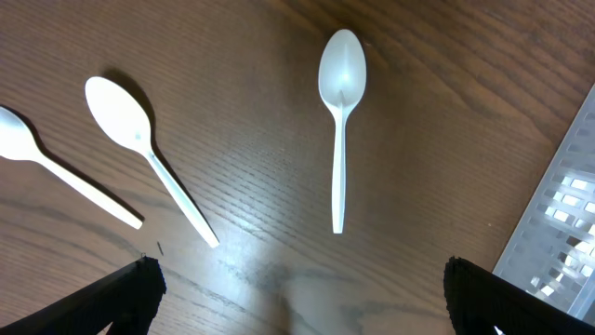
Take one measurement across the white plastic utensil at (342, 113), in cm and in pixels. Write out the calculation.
True size ≈ 16.7 cm
Endpoints: (342, 30), (342, 230)
Size in pixels = 230 − 30 = 200 px
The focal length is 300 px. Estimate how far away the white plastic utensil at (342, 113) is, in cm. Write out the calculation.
Distance from the camera = focal length × true size ÷ size in pixels = 300 × 16.7 ÷ 200 = 25.1 cm
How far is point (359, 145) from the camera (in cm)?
25.9
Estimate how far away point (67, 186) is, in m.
0.264
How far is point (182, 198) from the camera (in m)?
0.265
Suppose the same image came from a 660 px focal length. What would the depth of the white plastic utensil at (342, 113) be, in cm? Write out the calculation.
Distance from the camera = focal length × true size ÷ size in pixels = 660 × 16.7 ÷ 200 = 55.1 cm
